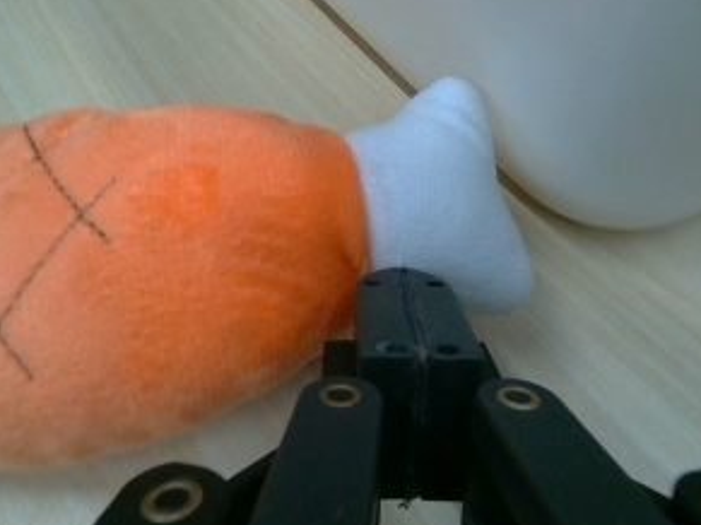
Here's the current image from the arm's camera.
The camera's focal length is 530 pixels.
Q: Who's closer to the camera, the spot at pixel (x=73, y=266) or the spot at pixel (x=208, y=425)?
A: The spot at pixel (x=73, y=266)
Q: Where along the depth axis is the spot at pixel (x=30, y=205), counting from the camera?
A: 10.6 cm
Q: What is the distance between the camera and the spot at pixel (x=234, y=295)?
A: 10.5 cm
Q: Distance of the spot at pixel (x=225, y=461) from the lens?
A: 11.6 cm
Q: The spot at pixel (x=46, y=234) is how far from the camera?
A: 10.4 cm
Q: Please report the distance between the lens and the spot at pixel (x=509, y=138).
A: 13.5 cm
